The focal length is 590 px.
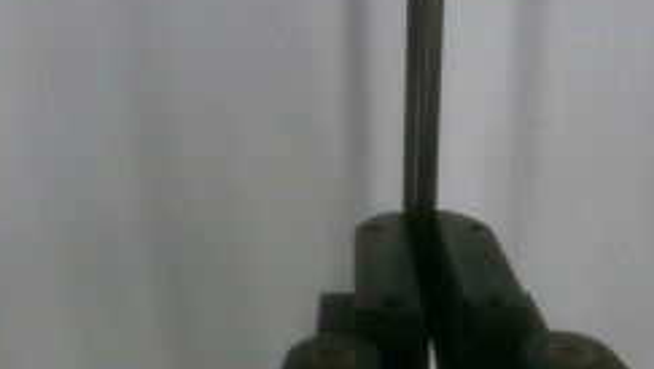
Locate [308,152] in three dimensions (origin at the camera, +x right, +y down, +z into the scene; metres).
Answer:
(-0.005, -0.008, 0.150)

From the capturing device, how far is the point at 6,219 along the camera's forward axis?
16.0cm

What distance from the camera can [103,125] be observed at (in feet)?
0.498

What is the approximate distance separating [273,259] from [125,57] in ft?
0.204

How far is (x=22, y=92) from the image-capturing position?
0.151 meters

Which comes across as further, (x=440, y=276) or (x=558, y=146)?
(x=558, y=146)

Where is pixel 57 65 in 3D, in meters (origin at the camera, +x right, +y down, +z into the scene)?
(-0.066, -0.029, 0.149)

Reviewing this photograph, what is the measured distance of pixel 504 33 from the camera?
0.457 feet

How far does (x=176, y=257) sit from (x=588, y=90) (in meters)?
0.114

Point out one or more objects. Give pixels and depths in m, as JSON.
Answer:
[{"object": "rod", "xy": [421, 60], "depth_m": 0.086}]

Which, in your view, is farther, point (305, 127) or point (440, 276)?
point (305, 127)

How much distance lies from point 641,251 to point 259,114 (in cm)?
10.6

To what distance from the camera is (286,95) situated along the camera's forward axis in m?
0.147

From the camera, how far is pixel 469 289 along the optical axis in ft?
0.245

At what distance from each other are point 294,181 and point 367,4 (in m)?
0.047

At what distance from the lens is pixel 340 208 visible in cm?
15.2

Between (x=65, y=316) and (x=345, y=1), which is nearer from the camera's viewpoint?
(x=345, y=1)

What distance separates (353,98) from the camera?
0.146 metres
